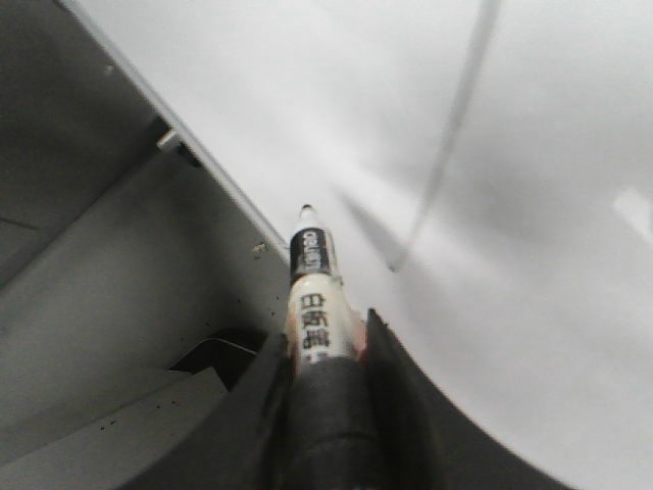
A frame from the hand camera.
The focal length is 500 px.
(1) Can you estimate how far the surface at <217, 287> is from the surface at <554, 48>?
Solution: 103.2 centimeters
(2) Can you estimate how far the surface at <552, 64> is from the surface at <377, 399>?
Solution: 10.0 centimeters
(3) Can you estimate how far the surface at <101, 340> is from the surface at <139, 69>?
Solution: 91.9 centimeters
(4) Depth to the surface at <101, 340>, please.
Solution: 115.4 centimeters
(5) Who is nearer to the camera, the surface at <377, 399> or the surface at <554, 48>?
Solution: the surface at <377, 399>
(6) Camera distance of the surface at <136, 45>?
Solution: 37.3 centimeters
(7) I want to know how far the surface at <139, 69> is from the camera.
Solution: 39.5 centimeters
